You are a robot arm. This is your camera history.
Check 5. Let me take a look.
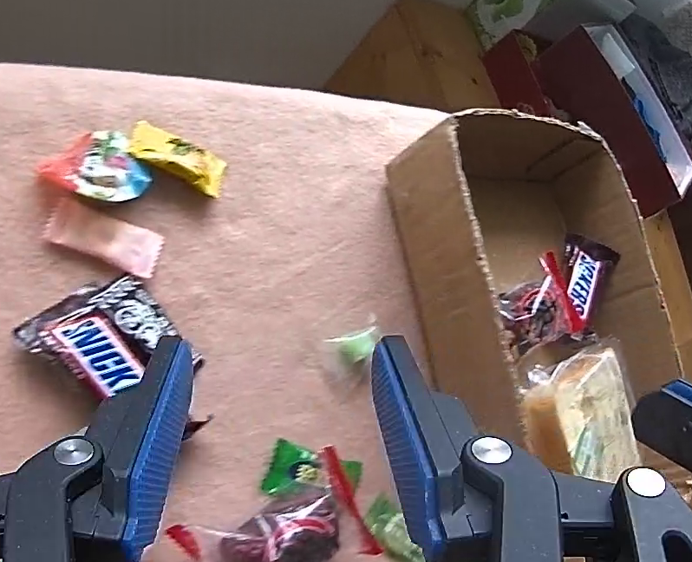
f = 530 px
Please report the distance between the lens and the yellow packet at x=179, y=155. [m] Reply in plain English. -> The yellow packet at x=179, y=155 lies at roughly 0.23 m from the camera.
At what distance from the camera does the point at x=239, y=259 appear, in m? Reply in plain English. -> The depth of the point at x=239, y=259 is 0.25 m.
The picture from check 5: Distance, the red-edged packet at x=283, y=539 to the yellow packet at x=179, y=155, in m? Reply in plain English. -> The segment joining the red-edged packet at x=283, y=539 and the yellow packet at x=179, y=155 has a length of 0.17 m.
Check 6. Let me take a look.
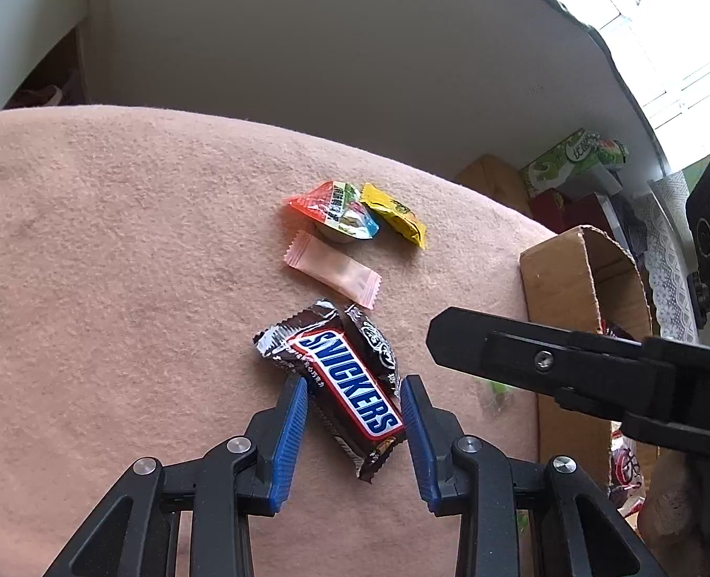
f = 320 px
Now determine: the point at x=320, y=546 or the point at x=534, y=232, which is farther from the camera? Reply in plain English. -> Between the point at x=320, y=546 and the point at x=534, y=232, the more distant from the lens is the point at x=534, y=232.
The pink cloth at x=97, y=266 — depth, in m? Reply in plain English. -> Seen from the camera, the pink cloth at x=97, y=266 lies at a depth of 0.11 m.
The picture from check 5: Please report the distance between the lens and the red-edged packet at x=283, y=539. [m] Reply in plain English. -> From where the picture was taken, the red-edged packet at x=283, y=539 is about 0.19 m away.
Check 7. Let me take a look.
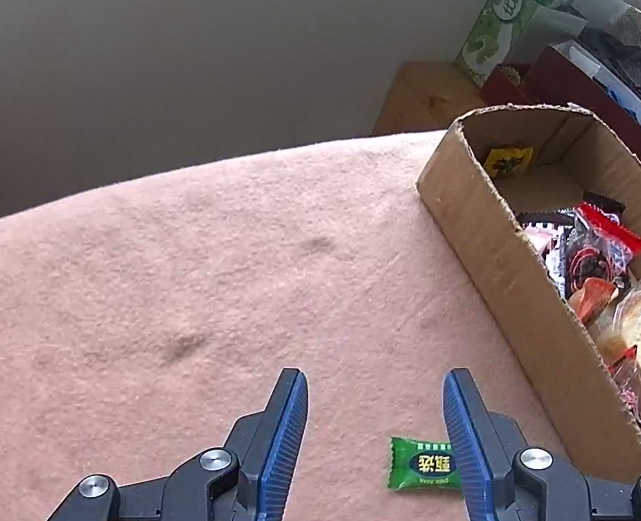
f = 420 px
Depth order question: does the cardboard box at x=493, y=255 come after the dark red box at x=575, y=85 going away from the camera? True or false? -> false
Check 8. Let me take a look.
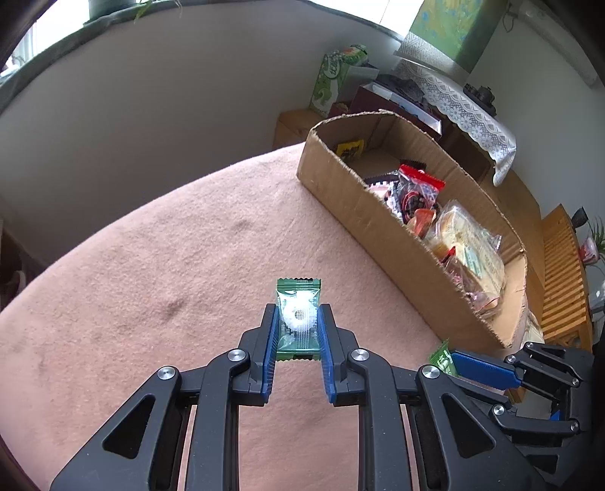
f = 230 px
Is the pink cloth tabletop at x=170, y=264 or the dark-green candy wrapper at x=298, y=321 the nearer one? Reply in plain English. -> Of the pink cloth tabletop at x=170, y=264 and the dark-green candy wrapper at x=298, y=321, the one in front from the camera's view is the dark-green candy wrapper.
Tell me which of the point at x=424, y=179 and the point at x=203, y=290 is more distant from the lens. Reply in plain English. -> Of the two, the point at x=424, y=179 and the point at x=203, y=290, the farther is the point at x=424, y=179.
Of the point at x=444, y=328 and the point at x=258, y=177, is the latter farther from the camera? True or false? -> true
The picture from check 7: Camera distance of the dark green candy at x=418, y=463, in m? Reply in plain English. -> Looking through the camera, the dark green candy at x=418, y=463 is about 0.19 m away.
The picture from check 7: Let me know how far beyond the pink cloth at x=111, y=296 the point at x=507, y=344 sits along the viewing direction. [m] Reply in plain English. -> Seen from the camera, the point at x=507, y=344 lies further off than the pink cloth at x=111, y=296 by about 0.03 m.
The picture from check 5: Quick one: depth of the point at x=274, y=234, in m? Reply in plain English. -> The point at x=274, y=234 has a depth from the camera of 0.26 m.
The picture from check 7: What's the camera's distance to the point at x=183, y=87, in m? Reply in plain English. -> The point at x=183, y=87 lies at roughly 0.67 m from the camera.
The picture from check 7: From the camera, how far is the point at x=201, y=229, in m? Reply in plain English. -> The depth of the point at x=201, y=229 is 0.24 m.
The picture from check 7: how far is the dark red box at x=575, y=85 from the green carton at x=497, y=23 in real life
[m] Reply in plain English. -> The actual distance between the green carton at x=497, y=23 and the dark red box at x=575, y=85 is close to 0.22 m.
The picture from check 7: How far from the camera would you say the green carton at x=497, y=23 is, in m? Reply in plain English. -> Seen from the camera, the green carton at x=497, y=23 lies at a depth of 0.73 m.
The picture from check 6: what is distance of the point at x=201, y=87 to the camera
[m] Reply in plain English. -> Judging by eye, the point at x=201, y=87 is 0.52 m from the camera.
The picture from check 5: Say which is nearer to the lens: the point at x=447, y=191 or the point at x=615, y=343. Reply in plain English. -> Of the point at x=447, y=191 and the point at x=615, y=343, nearest the camera position is the point at x=447, y=191.
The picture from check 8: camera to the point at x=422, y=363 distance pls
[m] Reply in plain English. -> The picture puts the point at x=422, y=363 at a depth of 0.18 m.
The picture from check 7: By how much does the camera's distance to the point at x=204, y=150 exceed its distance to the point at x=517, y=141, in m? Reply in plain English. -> Seen from the camera, the point at x=204, y=150 lies further off than the point at x=517, y=141 by about 0.54 m.
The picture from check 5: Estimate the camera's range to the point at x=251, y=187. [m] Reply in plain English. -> In camera coordinates, the point at x=251, y=187 has a depth of 0.26 m.
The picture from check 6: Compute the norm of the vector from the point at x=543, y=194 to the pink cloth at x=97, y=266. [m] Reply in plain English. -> The pink cloth at x=97, y=266 lies at a distance from the point at x=543, y=194 of about 0.91 m.
